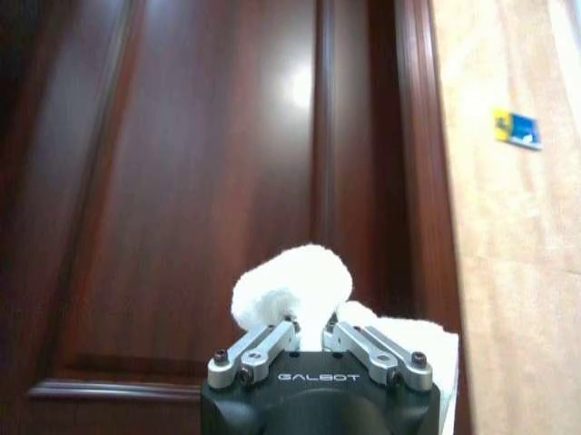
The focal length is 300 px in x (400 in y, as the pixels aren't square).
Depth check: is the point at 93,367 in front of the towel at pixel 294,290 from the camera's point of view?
no

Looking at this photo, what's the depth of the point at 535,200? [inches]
23.3 inches

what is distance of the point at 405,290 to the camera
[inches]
21.2 inches

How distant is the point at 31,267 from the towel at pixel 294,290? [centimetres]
50.1 centimetres

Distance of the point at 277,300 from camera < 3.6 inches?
no

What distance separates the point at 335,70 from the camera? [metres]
0.697 metres

